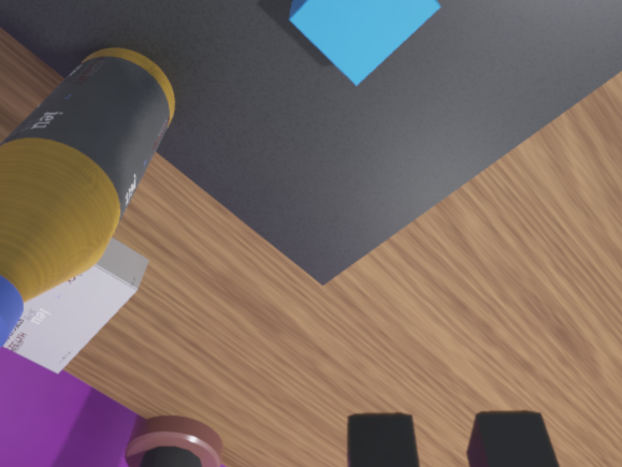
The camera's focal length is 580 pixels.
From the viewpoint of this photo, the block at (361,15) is 11 inches away.
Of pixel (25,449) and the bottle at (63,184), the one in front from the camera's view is the bottle at (63,184).
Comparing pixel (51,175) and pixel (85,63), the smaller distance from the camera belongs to pixel (51,175).
